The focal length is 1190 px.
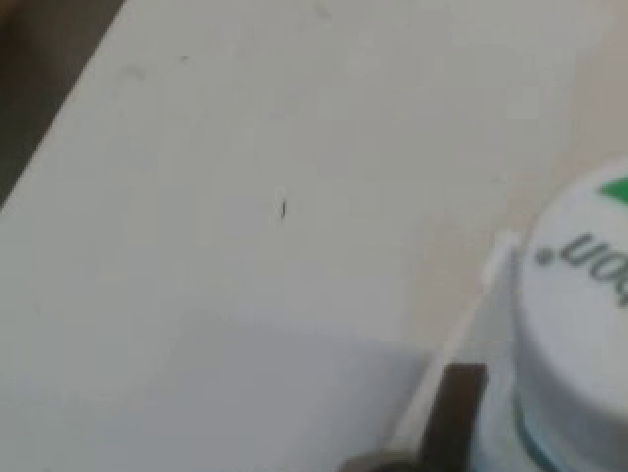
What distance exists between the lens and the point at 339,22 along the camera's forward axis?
39.1 centimetres

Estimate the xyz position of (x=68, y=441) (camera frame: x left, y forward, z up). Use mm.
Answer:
(68, 342, -57)

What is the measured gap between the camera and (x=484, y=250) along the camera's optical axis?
1.109ft

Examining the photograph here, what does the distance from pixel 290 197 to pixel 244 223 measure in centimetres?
1.6

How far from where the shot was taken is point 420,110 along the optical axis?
36.7 cm

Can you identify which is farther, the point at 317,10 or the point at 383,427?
the point at 317,10

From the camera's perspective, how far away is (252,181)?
14.54 inches

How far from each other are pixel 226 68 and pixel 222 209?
2.08 inches

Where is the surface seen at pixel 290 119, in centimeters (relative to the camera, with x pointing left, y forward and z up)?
(0.7, 37.7, 3.7)

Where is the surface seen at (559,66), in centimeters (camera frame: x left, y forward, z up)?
(-7.5, 36.3, 5.2)

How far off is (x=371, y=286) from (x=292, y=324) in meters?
0.025

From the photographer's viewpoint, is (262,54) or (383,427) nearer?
(383,427)

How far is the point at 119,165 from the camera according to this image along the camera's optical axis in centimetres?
38.4

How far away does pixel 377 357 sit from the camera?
1.087 ft

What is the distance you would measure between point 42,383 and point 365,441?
3.84 inches

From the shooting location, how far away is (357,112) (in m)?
0.373

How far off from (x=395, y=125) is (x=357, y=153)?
0.58 inches

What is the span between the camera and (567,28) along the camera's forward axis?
369mm

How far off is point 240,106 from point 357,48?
4.2 cm

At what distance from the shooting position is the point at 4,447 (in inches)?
13.60
